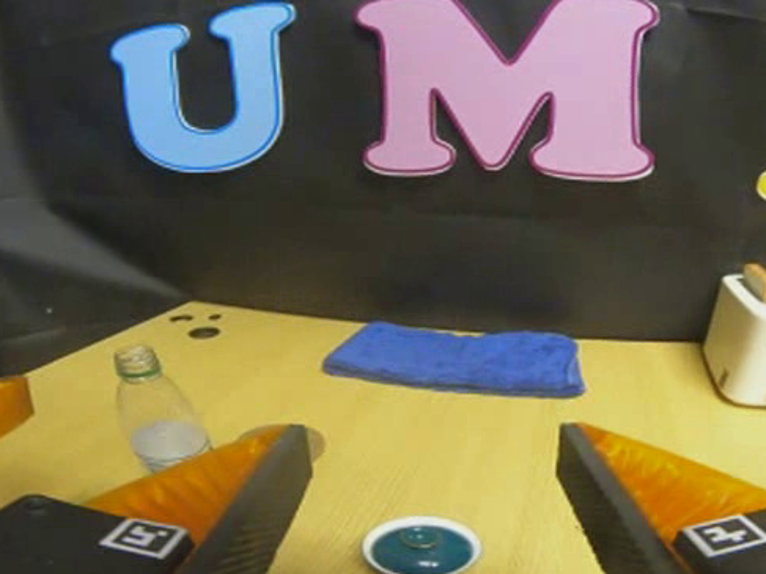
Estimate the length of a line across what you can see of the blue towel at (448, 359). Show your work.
Actual span ≈ 34.7 cm
Endpoints: (334, 352), (578, 367)
Span in pixels = √((578 - 334)² + (367 - 352)²) = 244 px
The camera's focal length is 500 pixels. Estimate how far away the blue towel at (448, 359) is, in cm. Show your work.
Depth = focal length · actual span / span in pixels = 500 · 34.7 / 244 = 71.1 cm
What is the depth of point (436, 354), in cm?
70.7
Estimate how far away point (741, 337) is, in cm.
55.1
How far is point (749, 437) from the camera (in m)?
0.47
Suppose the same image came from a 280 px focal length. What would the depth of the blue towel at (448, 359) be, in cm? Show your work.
Depth = focal length · actual span / span in pixels = 280 · 34.7 / 244 = 39.8 cm
